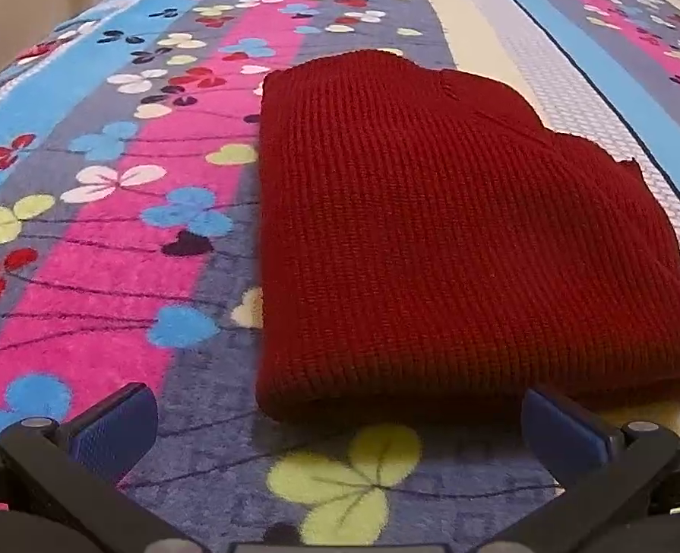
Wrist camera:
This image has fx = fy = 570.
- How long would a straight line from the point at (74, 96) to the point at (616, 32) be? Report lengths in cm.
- around 102.9 cm
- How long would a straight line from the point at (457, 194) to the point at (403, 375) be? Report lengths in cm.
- around 11.2 cm
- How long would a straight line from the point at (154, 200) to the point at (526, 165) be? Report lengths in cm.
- around 27.4 cm
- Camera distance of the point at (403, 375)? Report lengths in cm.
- around 24.4 cm
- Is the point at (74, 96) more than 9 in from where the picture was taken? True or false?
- true
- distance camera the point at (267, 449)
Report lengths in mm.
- around 269 mm
